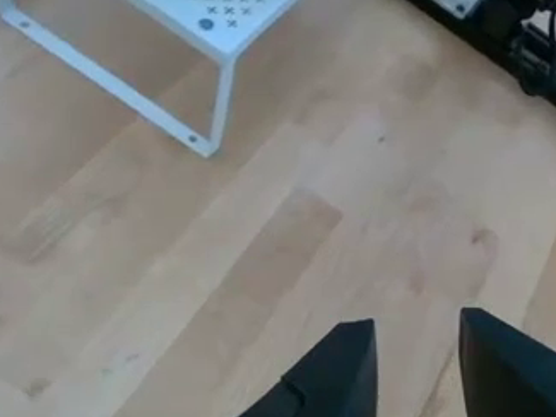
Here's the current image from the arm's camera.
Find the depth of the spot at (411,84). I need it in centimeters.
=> That's 56.6 centimeters.
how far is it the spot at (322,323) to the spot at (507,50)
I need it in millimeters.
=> Best guess: 389 millimeters.
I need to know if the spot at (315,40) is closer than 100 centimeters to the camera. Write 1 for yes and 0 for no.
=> 1
